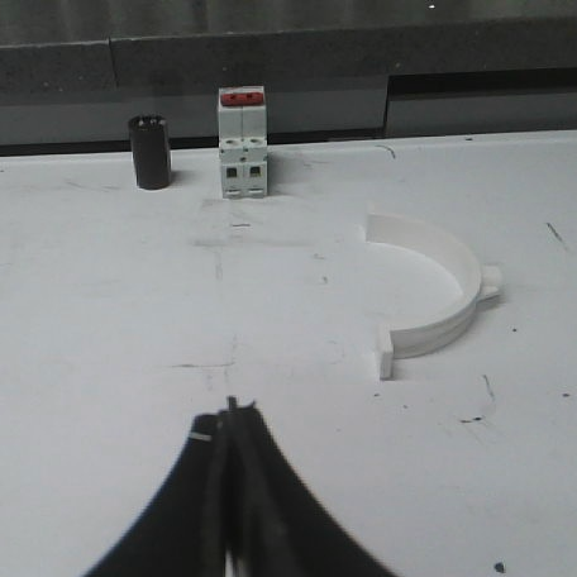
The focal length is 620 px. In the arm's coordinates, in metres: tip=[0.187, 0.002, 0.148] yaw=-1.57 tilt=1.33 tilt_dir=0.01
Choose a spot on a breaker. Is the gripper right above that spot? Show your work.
Breaker: at (241, 104)
Going straight down, the gripper lands: below the image
Gap right in the image ≈ 0.009 m
Gap up in the image ≈ 0.370 m
Image right, in the arm's axes = (cos(yaw), sin(yaw)) = (cos(-1.57), sin(-1.57)) = (0.001, -1.000)
Image up, in the arm's axes = (-sin(yaw), cos(yaw)) = (1.000, 0.001)
Move = gap right × image right + gap up × image up = 0.009 × (0.001, -1.000) + 0.370 × (1.000, 0.001) = (0.370, -0.009) m
Goal = tip + move = (0.187, 0.002) + (0.370, -0.009) = (0.557, -0.007) m
Distance to move = √(0.370² + (-0.009)²) = 0.370 m
Lined up (within 0.02 m)? 0.370 ≥ 0.02, so no
